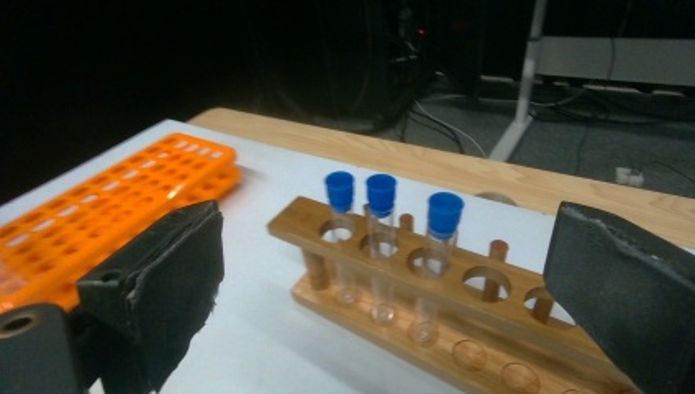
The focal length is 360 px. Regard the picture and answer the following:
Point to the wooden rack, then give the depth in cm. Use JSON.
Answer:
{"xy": [426, 279], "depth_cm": 18.3}

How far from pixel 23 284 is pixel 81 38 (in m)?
1.030

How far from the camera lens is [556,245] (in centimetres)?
8.5

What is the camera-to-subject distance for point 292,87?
1665 millimetres

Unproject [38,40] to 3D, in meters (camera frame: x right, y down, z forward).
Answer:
(-0.797, -0.404, 0.916)

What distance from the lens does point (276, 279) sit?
307 mm

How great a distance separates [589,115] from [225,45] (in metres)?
1.653

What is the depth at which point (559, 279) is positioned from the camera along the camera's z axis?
0.085m

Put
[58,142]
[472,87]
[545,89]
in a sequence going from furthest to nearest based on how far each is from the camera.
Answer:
[545,89] > [472,87] > [58,142]

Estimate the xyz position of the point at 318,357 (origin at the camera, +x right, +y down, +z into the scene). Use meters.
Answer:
(-0.019, 0.111, 0.247)

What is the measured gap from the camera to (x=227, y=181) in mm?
407

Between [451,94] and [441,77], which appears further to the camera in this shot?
[441,77]

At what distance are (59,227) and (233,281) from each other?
0.175 m

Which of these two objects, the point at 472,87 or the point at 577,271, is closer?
the point at 577,271

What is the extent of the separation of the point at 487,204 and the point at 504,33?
191.0 cm

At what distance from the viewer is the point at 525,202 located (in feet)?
1.205

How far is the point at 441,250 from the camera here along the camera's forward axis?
17.8 centimetres

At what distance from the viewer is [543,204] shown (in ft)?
1.187
